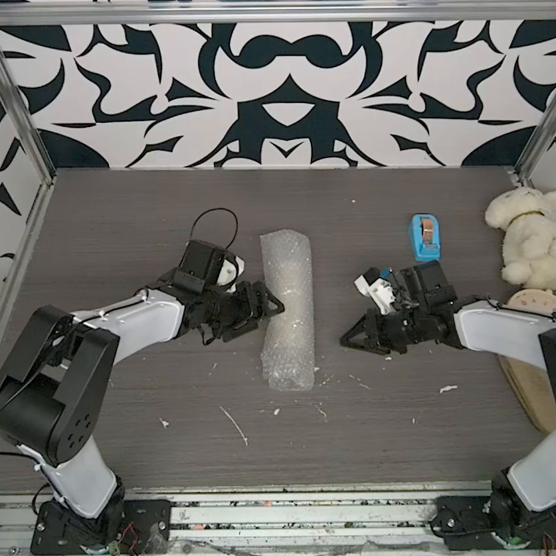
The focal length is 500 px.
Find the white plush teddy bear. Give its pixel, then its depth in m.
(542, 248), 0.956 m
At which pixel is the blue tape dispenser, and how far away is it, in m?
(427, 243), 1.058 m
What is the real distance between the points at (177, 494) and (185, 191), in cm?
66.6
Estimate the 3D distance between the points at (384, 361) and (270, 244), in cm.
30.9
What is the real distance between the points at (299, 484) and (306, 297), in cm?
30.9
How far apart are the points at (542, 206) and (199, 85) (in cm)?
77.2
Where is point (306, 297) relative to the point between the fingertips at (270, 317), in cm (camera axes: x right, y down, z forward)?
6.7, -3.3, 2.4
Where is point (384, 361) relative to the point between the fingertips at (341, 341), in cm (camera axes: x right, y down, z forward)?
8.3, 4.2, 2.1
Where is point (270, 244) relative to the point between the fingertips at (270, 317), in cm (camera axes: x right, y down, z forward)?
0.0, -13.0, 9.2
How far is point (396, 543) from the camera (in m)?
0.74
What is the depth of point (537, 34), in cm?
100.8
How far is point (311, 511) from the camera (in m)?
0.77
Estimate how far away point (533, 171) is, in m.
1.25
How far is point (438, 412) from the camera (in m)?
0.88
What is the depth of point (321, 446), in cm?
83.7
